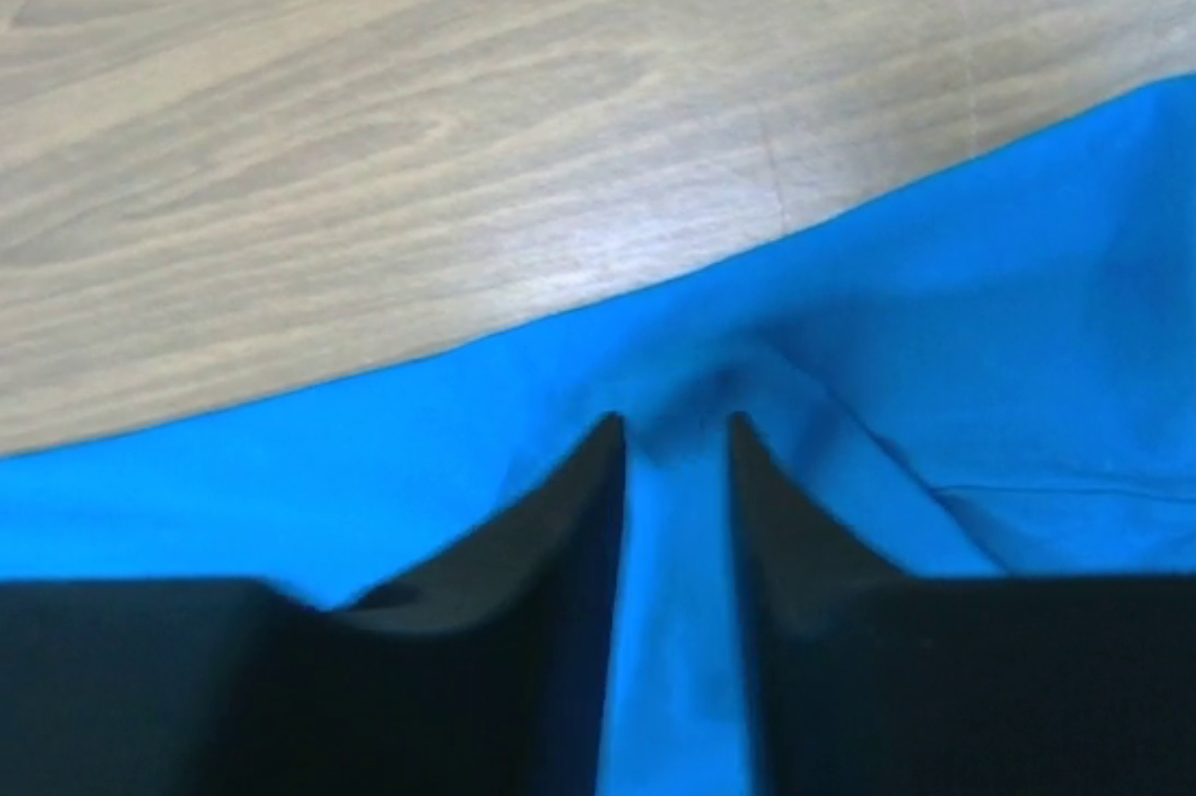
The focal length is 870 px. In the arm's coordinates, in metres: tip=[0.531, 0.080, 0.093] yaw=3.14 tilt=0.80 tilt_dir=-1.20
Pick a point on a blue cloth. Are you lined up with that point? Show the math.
Blue cloth: pixel (1096, 348)
Where the gripper would land if lowered vertically: (779, 363)
Error right in the image ≈ 0.070 m
Error up in the image ≈ 0.007 m
Image right, in the arm's axes = (cos(yaw), sin(yaw)) = (cos(3.14), sin(3.14)) = (-1.000, 0.002)
Image up, in the arm's axes = (-sin(yaw), cos(yaw)) = (-0.002, -1.000)
Move = error right · image right + error up · image up = 0.070 · (-1.000, 0.002) + 0.007 · (-0.002, -1.000) = (-0.070, -0.007) m
New position = tip + move = (0.531, 0.080) + (-0.070, -0.007) = (0.461, 0.073) m
Distance to move = √((-0.070)² + (-0.007)²) = 0.070 m
Lined up (within 0.02 m)? 0.070 ≥ 0.02, so no
